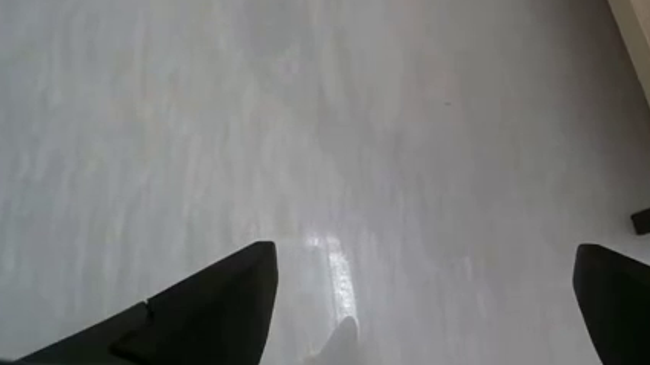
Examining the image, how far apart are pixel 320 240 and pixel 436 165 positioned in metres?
0.066

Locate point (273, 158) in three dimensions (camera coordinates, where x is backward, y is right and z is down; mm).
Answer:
(-213, -21, -10)

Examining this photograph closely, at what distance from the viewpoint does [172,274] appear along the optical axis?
19.1cm

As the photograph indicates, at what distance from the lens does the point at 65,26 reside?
0.215 metres

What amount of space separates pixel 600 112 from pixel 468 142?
0.087m

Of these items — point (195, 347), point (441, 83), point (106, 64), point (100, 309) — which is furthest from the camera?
point (441, 83)

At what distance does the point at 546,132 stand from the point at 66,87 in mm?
220

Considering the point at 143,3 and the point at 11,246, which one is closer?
the point at 11,246

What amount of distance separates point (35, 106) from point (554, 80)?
0.243 metres

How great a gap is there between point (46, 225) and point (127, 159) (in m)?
0.036

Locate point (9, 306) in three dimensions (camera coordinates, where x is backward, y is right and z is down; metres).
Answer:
(-0.178, -0.104, 0.041)

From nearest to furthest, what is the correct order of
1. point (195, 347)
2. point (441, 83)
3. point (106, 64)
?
point (195, 347) → point (106, 64) → point (441, 83)

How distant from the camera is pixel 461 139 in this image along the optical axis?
234 mm

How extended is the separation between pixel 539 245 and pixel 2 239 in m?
0.216

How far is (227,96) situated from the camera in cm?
21.8

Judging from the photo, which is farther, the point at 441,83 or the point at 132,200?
the point at 441,83

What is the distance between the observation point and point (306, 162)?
0.706ft

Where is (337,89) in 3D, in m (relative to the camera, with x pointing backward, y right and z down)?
(-0.230, 0.007, -0.043)

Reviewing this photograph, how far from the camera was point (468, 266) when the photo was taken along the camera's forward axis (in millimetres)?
213

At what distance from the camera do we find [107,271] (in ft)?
0.613

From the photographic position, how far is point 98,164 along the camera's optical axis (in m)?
0.199

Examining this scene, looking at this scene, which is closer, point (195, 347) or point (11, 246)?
point (195, 347)

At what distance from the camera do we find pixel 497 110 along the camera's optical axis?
0.243 meters
